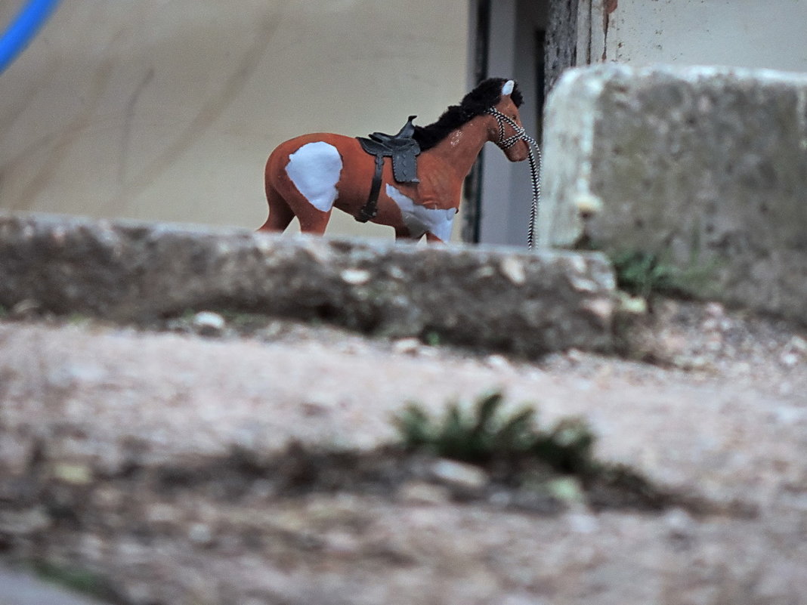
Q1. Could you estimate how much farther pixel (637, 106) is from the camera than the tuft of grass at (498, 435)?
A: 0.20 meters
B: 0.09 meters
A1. A

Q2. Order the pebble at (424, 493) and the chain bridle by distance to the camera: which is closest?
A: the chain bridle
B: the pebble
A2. B

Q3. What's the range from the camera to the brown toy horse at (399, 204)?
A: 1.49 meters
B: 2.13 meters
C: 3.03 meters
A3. A

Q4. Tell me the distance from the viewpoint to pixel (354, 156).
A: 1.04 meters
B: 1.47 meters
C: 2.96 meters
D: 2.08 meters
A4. B

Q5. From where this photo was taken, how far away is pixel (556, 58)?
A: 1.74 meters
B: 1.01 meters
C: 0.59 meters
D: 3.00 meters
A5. A

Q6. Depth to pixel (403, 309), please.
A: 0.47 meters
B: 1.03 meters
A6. B

